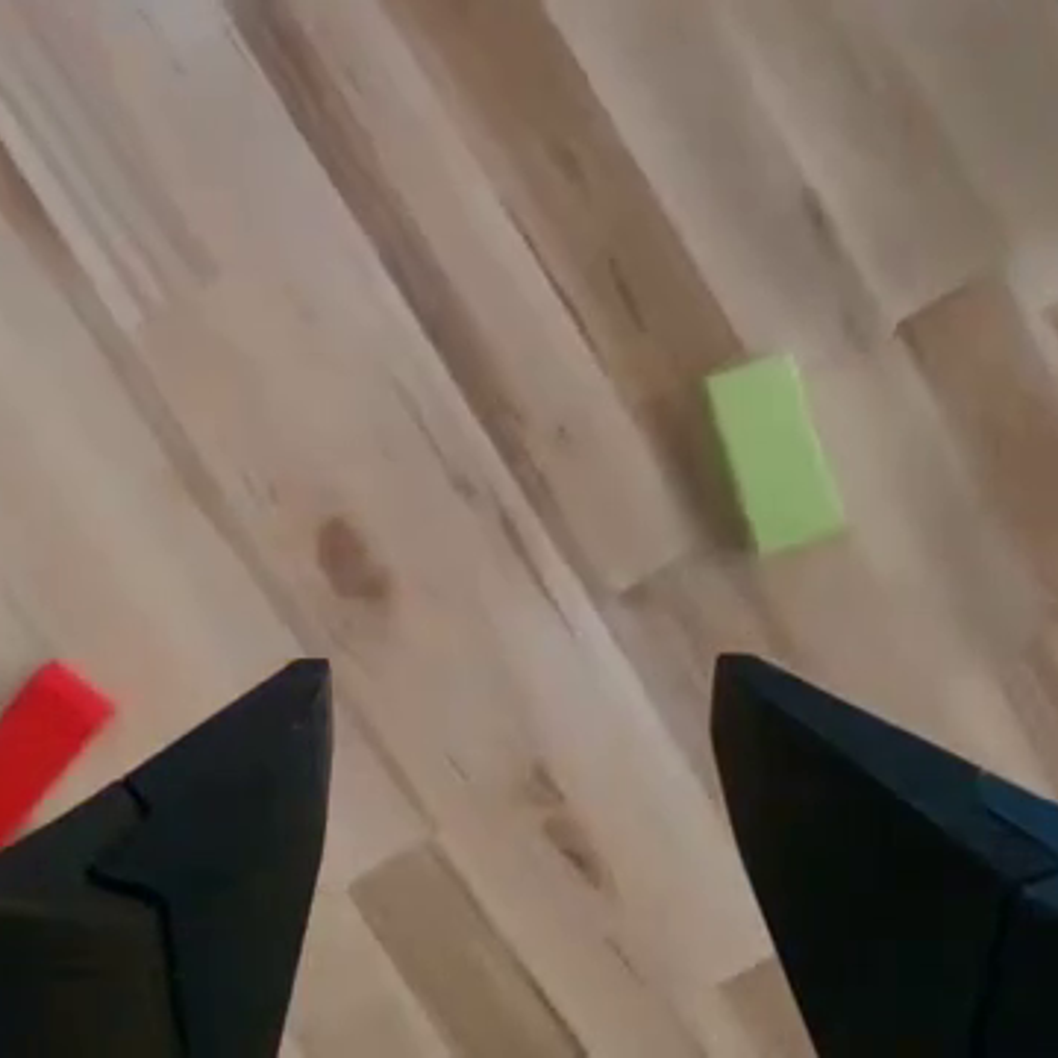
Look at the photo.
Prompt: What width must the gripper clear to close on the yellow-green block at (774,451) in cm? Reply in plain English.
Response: Looks like 3.1 centimetres.

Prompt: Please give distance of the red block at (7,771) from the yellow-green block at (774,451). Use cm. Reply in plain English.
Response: Roughly 28.5 centimetres.

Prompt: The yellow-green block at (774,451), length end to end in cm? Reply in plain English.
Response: Around 6.1 centimetres long.

